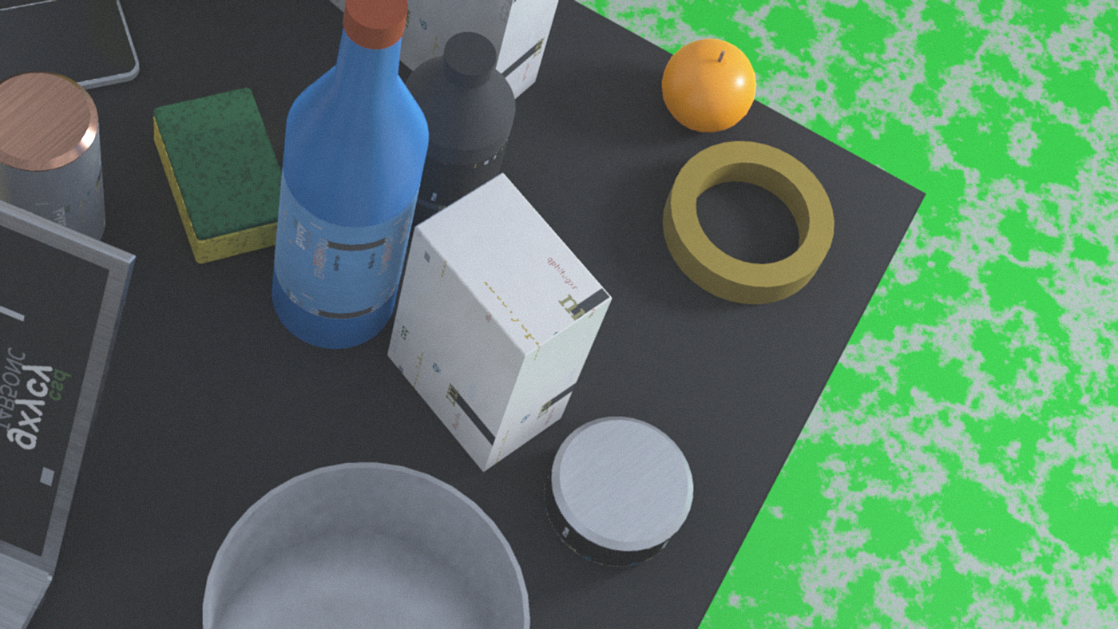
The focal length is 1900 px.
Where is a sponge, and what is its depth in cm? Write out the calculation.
Location: (220, 172)
Edge pixels: (197, 98), (250, 250)
Apparent span = √((250 - 197)² + (250 - 98)²) = 161 px
Real span ≈ 10.2 cm
Depth = focal length × real span / apparent span = 1900 × 10.2 / 161 = 120.4 cm
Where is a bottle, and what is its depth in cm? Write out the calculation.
Location: (349, 186)
Edge pixels: (283, 166), (420, 179)
Apparent span = √((420 - 283)² + (179 - 166)²) = 138 px
Real span ≈ 7.3 cm
Depth = focal length × real span / apparent span = 1900 × 7.3 / 138 = 100.5 cm
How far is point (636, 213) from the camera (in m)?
1.241
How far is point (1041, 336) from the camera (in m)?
2.032
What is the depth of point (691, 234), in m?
1.213
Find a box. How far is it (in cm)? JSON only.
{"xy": [494, 320], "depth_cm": 100.5}
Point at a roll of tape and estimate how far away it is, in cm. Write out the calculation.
Location: (767, 176)
Edge pixels: (673, 185), (822, 260)
Apparent span = √((822 - 673)² + (260 - 185)²) = 167 px
Real span ≈ 10.7 cm
Depth = focal length × real span / apparent span = 1900 × 10.7 / 167 = 121.7 cm
